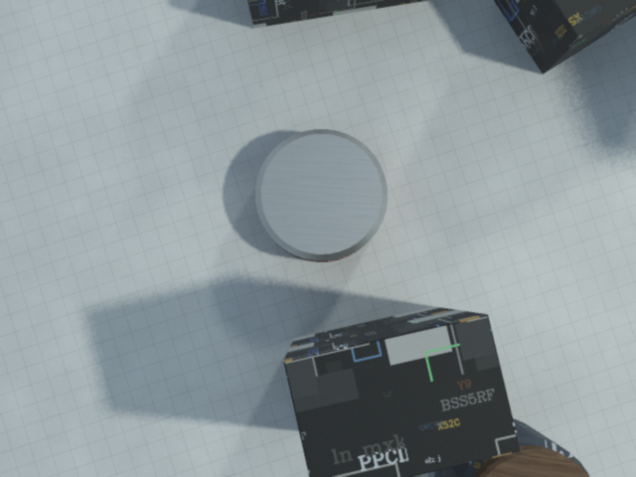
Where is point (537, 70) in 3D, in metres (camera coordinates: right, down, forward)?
(0.150, -0.116, 0.548)

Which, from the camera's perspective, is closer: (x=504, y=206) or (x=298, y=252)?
(x=298, y=252)

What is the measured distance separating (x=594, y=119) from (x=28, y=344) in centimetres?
41.2

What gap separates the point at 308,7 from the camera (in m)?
0.53

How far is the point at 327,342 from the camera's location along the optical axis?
425mm

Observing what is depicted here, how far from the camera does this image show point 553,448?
44.8cm

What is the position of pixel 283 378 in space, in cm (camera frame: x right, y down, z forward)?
(-2.3, 9.3, 53.5)

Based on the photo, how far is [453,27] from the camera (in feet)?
1.80

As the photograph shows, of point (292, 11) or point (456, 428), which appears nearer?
point (456, 428)

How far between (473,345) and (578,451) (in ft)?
0.70

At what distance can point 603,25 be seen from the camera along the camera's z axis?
18.78 inches

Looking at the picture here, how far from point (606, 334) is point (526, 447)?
136 millimetres

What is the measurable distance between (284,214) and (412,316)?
0.339ft

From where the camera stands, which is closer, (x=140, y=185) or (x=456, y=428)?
(x=456, y=428)

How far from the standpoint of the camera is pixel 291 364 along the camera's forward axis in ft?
1.20

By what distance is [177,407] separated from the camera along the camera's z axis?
53.3 cm

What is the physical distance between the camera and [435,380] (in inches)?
14.43
